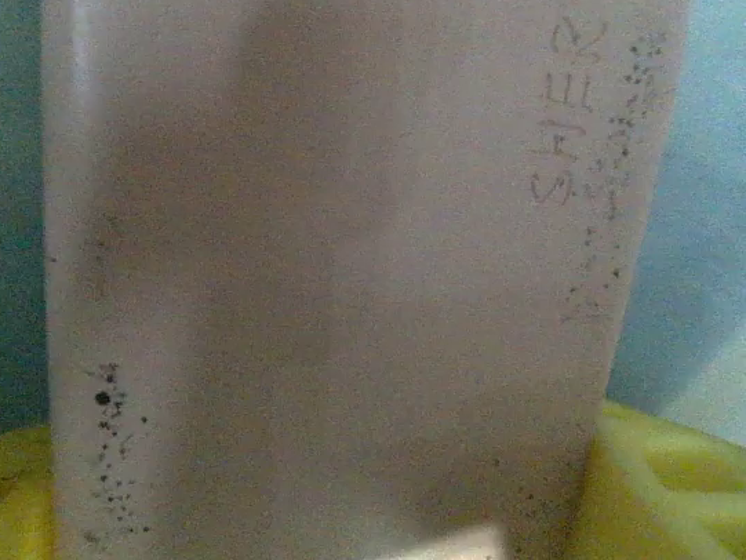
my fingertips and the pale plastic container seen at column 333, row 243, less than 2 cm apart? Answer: no
